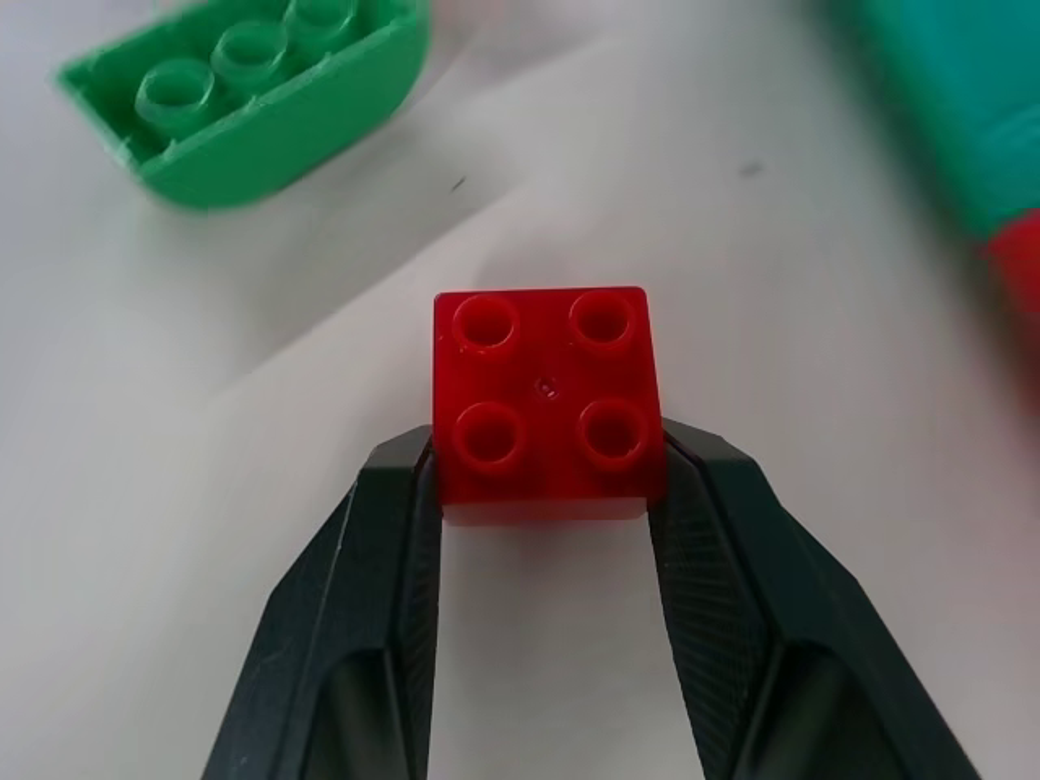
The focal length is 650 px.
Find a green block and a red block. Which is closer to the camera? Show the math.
Green block: pixel (221, 101), depth ≈ 11.6 cm
Red block: pixel (546, 407), depth ≈ 8.7 cm
Depths: 8.7 < 11.6
Closer to the camera: red block
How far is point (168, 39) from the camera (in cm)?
11.4
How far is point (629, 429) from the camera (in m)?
0.09
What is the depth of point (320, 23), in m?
0.12
